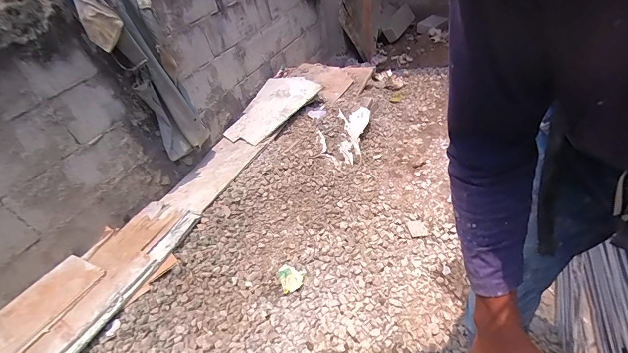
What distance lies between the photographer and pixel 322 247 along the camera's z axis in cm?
125.8

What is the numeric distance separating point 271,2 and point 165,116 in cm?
109.1

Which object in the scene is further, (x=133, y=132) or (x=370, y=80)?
(x=370, y=80)

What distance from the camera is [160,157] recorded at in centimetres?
151.9

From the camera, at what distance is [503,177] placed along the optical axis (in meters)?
0.35

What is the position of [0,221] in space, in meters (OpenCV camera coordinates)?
(-1.039, 0.149, 1.037)

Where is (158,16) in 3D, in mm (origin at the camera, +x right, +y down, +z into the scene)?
(-684, -704, 1379)

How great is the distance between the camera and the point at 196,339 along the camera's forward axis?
99.0 centimetres

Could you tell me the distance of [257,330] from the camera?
1.02 meters

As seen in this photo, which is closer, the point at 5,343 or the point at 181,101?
the point at 5,343

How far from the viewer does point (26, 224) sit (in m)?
1.10

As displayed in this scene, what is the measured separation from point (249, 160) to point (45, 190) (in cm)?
80.4

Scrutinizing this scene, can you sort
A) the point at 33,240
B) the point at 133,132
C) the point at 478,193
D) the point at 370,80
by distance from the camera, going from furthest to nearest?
the point at 370,80 → the point at 133,132 → the point at 33,240 → the point at 478,193

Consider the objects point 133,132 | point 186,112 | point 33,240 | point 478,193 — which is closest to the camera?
point 478,193

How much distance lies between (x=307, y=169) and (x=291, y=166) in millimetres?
79

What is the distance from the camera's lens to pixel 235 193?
142.9 cm

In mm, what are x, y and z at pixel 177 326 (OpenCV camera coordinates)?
(-444, 489, 1019)

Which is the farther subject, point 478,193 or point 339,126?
point 339,126

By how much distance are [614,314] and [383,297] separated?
680 millimetres

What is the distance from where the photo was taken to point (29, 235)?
1.12 meters

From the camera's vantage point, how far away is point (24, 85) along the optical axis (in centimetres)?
100.8

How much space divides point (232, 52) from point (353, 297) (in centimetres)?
148.6
